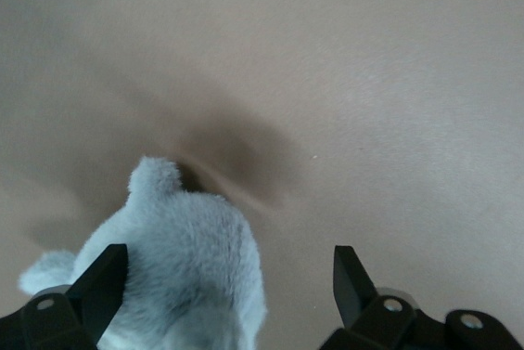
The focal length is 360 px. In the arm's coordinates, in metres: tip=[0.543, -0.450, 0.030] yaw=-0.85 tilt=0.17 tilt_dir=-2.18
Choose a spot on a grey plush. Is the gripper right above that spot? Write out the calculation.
Grey plush: pixel (186, 277)
Where the gripper would land: (230, 267)
Offset right in the image ≈ -0.016 m
Offset up in the image ≈ 0.010 m (measured parallel to the ground, though from here the point appears below the landing spot)
Image right, in the arm's axes = (cos(yaw), sin(yaw)) = (cos(-0.85), sin(-0.85)) = (0.660, -0.751)
Image up, in the arm's axes = (-sin(yaw), cos(yaw)) = (0.751, 0.660)
Move = offset right * image right + offset up * image up = -0.016 * (0.660, -0.751) + 0.010 * (0.751, 0.660) = (-0.003, 0.019) m
Target = tip + move = (0.543, -0.450) + (-0.003, 0.019) = (0.540, -0.431) m
Length of the move = sqrt((-0.003)^2 + 0.019^2) = 0.019 m
Lined up (within 0.02 m)? 0.019 < 0.02, so yes
